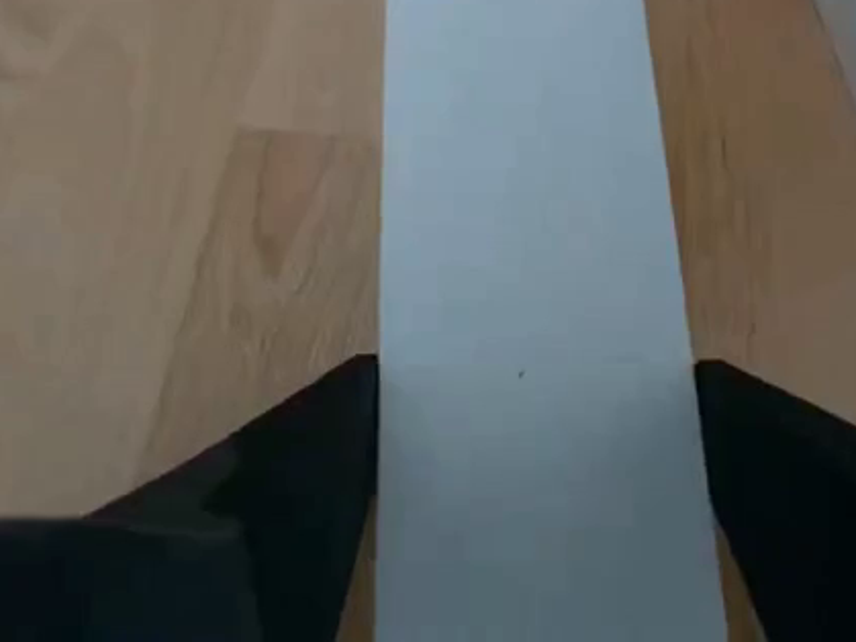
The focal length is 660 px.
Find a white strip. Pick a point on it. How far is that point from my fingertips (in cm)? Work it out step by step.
Where the fingertips would meet: pixel (541, 390), depth ≈ 10.9 cm
White strip: pixel (548, 530), depth ≈ 9.7 cm
Ahead = object depth - fingertip depth = 9.7 - 10.9 = -1.2 cm
Right of the fingertips ≈ 0.0 cm
Down from the fingertips ≈ 1.9 cm
Total distance = sqrt(ahead^2 + right^2 + down^2) = sqrt((-1.2)^2 + 0.0^2 + 1.9^2) = 2.2 cm
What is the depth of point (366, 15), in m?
0.136
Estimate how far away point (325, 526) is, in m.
0.079
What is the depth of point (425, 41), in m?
0.122
